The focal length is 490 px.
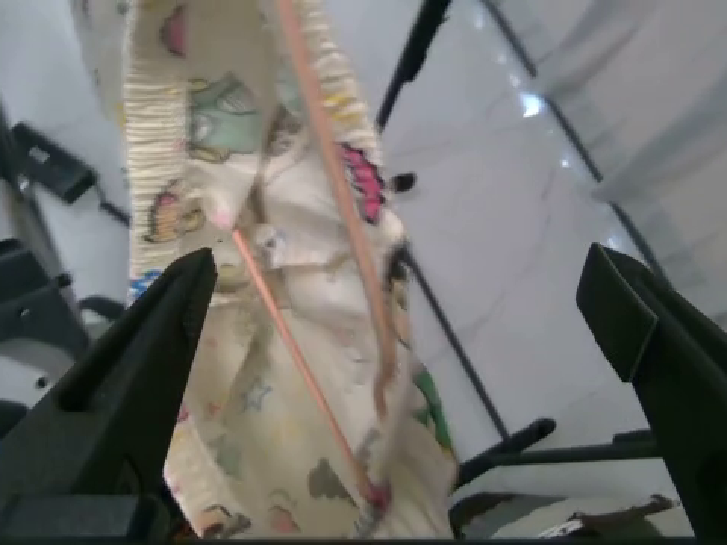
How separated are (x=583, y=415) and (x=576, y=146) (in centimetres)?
82.1

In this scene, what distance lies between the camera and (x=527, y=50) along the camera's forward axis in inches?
62.97

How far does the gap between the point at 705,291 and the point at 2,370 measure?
4.900ft

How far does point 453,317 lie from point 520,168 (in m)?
0.540

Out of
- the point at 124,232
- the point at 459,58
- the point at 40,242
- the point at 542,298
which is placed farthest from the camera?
the point at 459,58

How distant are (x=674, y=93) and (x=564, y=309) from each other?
621 millimetres

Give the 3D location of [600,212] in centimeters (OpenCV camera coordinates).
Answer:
(71.2, -18.0, 147.3)

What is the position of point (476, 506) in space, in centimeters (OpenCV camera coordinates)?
(22.2, 46.1, 96.4)

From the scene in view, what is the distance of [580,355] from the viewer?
1.278 meters

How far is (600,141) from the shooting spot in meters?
1.476

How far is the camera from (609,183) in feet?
4.696

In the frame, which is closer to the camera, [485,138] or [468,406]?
[468,406]

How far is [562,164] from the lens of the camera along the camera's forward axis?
151.0 centimetres

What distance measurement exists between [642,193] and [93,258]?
1.447 m

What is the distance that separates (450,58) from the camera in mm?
1572

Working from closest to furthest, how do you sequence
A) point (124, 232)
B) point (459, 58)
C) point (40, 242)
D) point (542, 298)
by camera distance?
point (40, 242), point (124, 232), point (542, 298), point (459, 58)

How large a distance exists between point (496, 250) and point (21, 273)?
1.163 m

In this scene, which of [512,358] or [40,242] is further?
[512,358]

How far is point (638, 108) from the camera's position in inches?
53.11

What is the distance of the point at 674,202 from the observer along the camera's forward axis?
1349 mm

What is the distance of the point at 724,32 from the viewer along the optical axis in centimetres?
110.6

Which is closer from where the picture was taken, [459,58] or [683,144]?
[683,144]

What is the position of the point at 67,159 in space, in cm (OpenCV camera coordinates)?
(-66.2, -25.2, 108.7)
